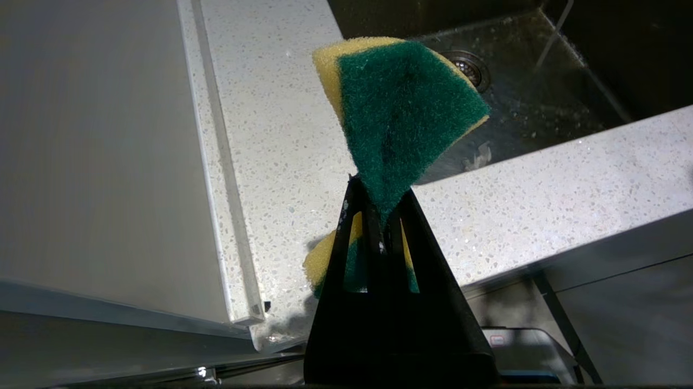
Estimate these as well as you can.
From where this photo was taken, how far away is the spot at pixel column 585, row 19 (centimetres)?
I'd estimate 66.5 cm.
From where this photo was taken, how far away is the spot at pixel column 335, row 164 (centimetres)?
I'd estimate 35.2 cm.
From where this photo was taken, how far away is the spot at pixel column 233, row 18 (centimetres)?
I'd estimate 43.9 cm.
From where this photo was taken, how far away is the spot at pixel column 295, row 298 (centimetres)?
I'd estimate 30.2 cm.
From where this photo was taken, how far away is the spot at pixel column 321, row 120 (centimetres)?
I'd estimate 37.2 cm.
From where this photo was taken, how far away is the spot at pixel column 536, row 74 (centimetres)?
I'd estimate 68.5 cm.
